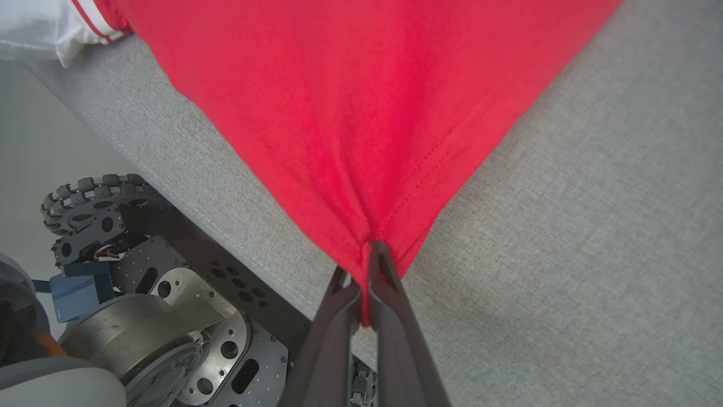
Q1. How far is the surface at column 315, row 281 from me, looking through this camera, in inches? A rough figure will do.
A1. 6 inches

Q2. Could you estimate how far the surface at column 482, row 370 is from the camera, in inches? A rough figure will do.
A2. 6 inches

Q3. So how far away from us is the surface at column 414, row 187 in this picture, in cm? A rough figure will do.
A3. 14 centimetres

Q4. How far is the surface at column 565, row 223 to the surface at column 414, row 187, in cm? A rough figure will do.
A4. 8 centimetres

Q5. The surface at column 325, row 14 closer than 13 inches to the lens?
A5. Yes

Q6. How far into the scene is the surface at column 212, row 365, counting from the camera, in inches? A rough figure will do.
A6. 9 inches

